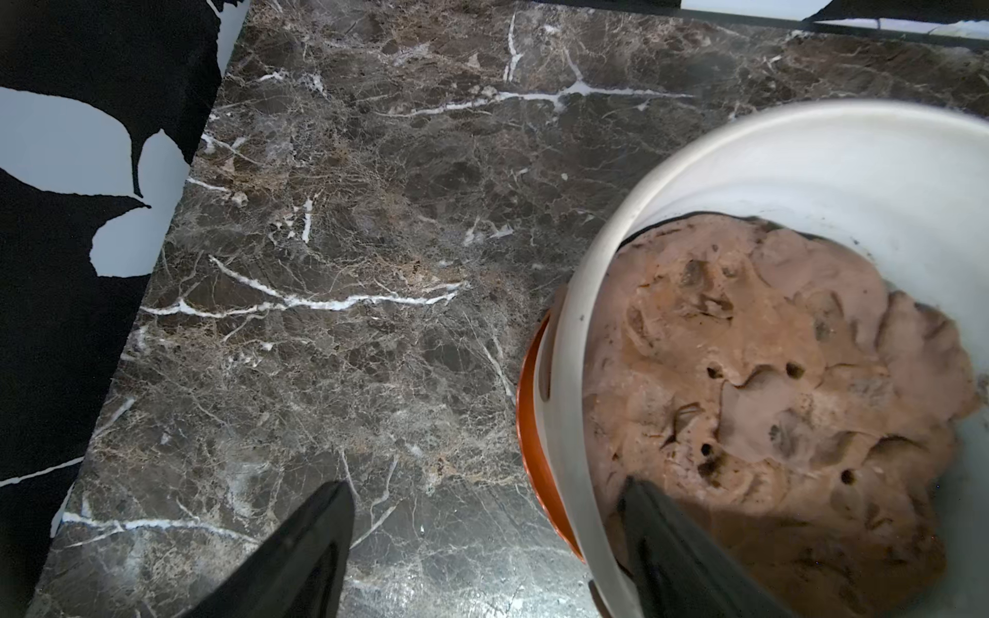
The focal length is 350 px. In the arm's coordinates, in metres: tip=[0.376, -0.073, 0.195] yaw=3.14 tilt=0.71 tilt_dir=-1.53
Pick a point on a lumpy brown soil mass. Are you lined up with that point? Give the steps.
Lumpy brown soil mass: pixel (750, 400)
Spot straight below the gripper: (495, 427)
Error right in the image: about 0.116 m
Error up in the image: about 0.022 m
Image right, in the arm's axes = (cos(yaw), sin(yaw)) = (cos(3.14), sin(3.14)) = (-1.000, 0.002)
Image up, in the arm's axes = (-sin(yaw), cos(yaw)) = (-0.002, -1.000)
Move = error right * image right + error up * image up = 0.116 * (-1.000, 0.002) + 0.022 * (-0.002, -1.000) = (-0.116, -0.022) m
Goal = tip + move = (0.376, -0.073) + (-0.116, -0.022) = (0.260, -0.095) m
Distance to move = sqrt((-0.116)^2 + (-0.022)^2) = 0.118 m
Lined up (within 0.02 m)? 0.118 >= 0.02, so no
